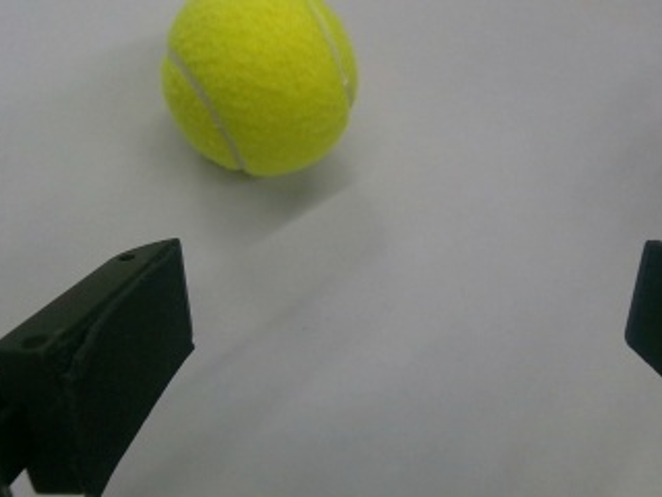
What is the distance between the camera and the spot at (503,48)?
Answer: roughly 25.8 cm
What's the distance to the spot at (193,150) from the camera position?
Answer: roughly 18.3 cm
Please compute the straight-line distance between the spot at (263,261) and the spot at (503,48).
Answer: roughly 19.7 cm
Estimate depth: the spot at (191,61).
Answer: roughly 13.7 cm
